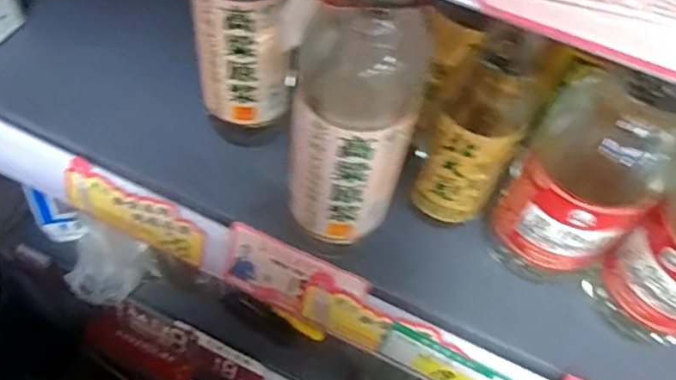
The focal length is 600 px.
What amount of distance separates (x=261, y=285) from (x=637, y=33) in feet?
1.020

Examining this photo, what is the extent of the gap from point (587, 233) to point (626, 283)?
0.152 feet

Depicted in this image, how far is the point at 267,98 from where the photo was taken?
16.09 inches

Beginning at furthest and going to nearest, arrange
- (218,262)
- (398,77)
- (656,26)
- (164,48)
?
1. (164,48)
2. (218,262)
3. (398,77)
4. (656,26)

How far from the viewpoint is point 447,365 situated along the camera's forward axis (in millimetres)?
391

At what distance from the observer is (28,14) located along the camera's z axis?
0.499 meters

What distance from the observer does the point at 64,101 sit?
541 millimetres

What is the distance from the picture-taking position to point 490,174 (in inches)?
14.67

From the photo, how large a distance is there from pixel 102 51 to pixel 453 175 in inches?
13.74

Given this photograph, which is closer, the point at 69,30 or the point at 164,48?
the point at 69,30

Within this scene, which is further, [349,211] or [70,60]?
[70,60]

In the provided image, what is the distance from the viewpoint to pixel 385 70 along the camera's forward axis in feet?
0.937

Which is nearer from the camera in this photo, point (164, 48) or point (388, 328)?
point (388, 328)

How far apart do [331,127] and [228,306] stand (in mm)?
453

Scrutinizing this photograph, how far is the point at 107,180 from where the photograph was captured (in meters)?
0.435

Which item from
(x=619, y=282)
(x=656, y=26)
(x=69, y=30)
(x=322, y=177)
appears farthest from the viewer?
(x=69, y=30)

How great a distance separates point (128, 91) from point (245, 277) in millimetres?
256

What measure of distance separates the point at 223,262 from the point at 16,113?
0.251 m

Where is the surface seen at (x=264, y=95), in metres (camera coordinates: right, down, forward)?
(-0.050, -0.063, 0.406)

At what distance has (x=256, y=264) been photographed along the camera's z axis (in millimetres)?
416

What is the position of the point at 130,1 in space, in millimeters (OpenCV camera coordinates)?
(-184, -167, 533)

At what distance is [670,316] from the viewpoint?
1.168 feet

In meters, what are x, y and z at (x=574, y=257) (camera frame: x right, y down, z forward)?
(0.142, 0.041, 0.375)
